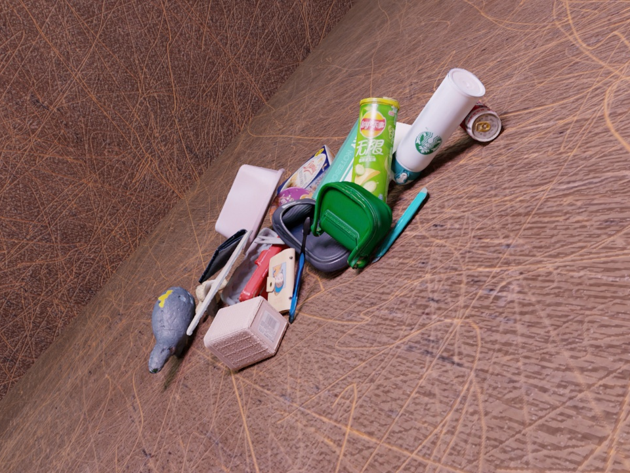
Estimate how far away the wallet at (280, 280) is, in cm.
112.6
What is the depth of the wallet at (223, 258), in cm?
123.7
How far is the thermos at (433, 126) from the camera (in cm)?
103.0
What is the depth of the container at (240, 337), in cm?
105.5
